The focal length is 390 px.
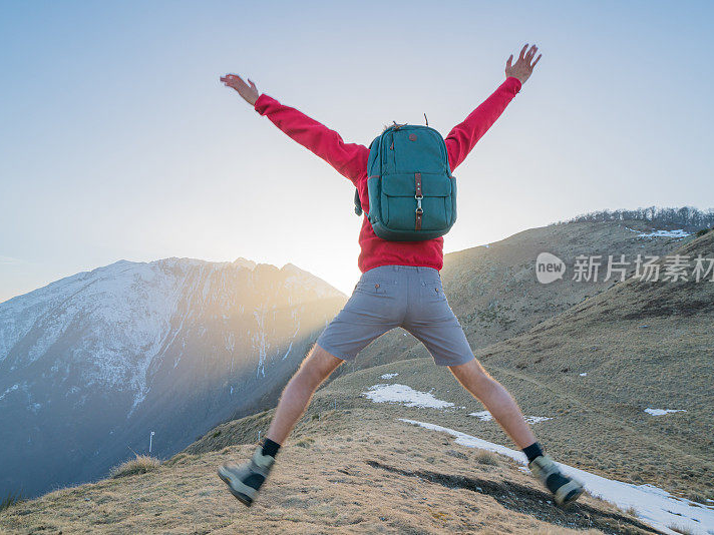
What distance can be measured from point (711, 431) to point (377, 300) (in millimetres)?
17017

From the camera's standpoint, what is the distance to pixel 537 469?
104 inches

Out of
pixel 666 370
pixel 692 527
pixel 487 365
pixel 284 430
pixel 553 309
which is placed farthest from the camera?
pixel 553 309

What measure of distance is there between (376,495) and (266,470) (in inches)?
91.9

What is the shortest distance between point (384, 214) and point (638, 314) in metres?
34.6

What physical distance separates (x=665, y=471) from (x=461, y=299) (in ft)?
190

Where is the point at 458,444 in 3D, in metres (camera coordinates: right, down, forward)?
(2.78, 4.83, 10.54)

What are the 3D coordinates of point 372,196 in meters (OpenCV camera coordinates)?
(0.10, -0.45, 2.45)

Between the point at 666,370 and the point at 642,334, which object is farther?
the point at 642,334

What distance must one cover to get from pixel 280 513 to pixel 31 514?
3.27 meters

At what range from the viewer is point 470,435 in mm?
13790

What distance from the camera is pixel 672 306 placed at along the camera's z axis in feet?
92.5

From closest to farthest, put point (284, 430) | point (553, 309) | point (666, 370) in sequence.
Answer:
point (284, 430), point (666, 370), point (553, 309)

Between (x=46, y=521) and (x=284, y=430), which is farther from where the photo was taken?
(x=46, y=521)

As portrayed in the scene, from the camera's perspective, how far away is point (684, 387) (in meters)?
17.1

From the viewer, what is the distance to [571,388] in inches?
832

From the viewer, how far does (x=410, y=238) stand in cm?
249

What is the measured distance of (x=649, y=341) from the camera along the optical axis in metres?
23.7

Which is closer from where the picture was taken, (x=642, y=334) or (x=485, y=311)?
(x=642, y=334)

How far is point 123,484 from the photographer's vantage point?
5642mm

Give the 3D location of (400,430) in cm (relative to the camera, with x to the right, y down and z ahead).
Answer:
(128, 475, 1127)

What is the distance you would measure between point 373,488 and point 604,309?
3569 centimetres

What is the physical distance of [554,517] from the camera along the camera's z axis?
465 centimetres
